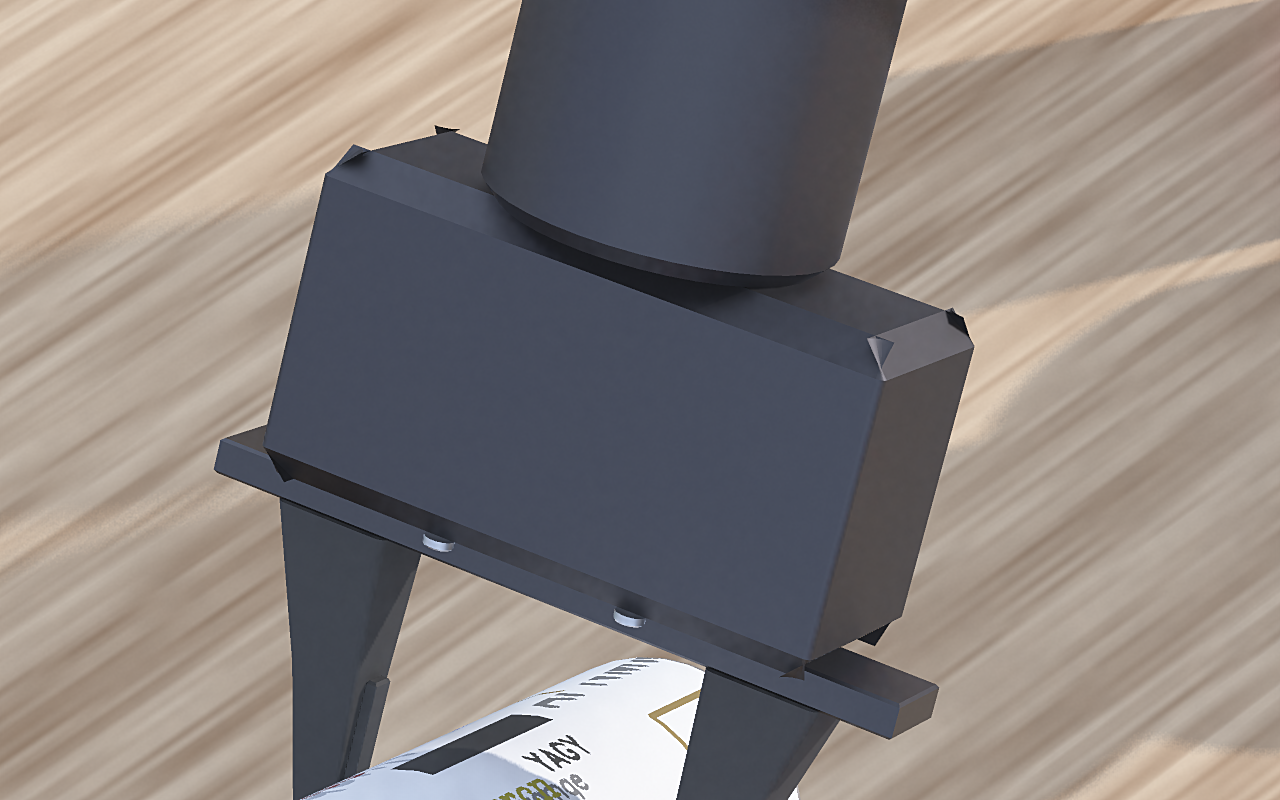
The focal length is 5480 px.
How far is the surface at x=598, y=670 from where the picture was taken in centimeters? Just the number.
91.5
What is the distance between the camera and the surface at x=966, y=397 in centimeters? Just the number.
114.1
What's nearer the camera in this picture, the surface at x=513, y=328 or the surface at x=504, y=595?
surface at x=513, y=328
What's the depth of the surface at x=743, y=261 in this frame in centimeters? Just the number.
81.4
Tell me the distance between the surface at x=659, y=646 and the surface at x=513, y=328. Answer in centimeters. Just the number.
5.4
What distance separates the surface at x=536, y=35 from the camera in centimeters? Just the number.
81.7
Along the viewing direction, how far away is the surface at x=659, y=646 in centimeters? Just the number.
84.1
